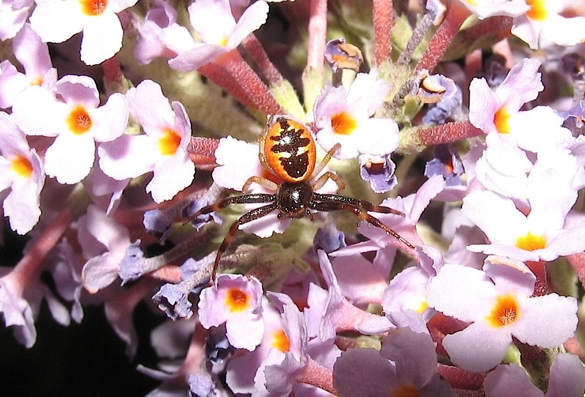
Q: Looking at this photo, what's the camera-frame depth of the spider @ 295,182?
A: Somewhere near 0.096 metres.
